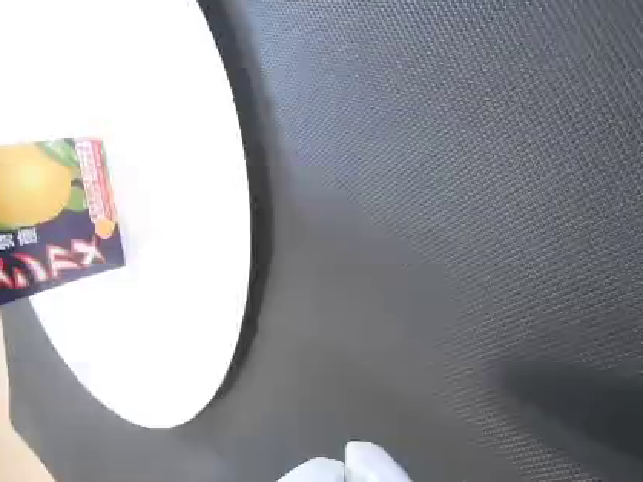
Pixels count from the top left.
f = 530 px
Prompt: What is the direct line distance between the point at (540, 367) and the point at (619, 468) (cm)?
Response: 2.1 centimeters or so.

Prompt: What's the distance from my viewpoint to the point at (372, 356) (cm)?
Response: Around 13.0 centimeters.

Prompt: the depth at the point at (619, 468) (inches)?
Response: Maybe 4.1 inches.

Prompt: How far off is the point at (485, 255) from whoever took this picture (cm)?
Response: 11.0 centimeters.

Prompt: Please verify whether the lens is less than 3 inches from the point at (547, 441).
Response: Nope

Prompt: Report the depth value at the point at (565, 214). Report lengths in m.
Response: Close to 0.101 meters.

